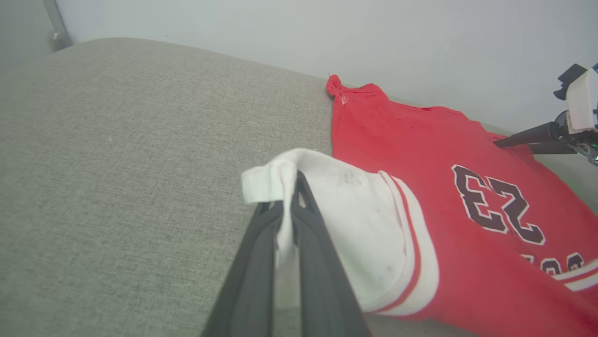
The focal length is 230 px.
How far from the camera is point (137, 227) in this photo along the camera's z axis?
0.15 metres

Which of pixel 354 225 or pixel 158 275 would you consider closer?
pixel 354 225

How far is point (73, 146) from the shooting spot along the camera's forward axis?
17.4 cm

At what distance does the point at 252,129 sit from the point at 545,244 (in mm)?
310

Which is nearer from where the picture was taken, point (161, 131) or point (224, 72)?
point (161, 131)

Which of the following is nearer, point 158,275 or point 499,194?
point 158,275

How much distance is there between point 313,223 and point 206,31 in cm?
59.4

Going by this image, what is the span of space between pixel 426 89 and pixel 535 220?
16.65 inches

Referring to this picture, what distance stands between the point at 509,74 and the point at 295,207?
71.1 cm

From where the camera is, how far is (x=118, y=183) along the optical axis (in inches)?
6.39

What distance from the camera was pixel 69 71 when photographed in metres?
0.24

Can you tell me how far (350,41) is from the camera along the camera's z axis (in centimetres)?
50.3

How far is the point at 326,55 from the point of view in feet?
1.73

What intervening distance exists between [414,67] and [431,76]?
0.05 meters

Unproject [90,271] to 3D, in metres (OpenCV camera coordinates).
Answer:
(-0.120, 0.060, 0.126)

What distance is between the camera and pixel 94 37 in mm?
540

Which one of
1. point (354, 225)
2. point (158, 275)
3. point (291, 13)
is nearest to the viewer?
point (354, 225)

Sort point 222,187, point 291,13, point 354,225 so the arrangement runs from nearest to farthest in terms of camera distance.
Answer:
point 354,225 → point 222,187 → point 291,13

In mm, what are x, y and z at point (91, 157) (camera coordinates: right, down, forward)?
(-162, -8, 171)

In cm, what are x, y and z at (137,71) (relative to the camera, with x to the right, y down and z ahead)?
(-19.7, -11.8, 26.7)

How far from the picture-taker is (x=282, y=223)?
0.253 feet

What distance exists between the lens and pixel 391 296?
104 mm

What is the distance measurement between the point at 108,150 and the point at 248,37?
1.456ft
